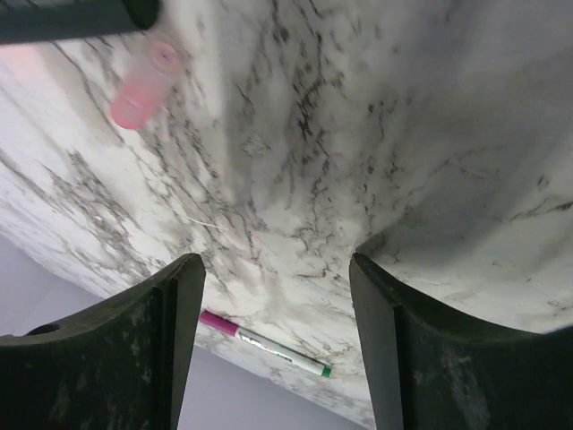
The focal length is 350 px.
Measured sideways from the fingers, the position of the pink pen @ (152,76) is 3.8 cm to the left.
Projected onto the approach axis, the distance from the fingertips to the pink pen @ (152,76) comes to 2.5 cm.
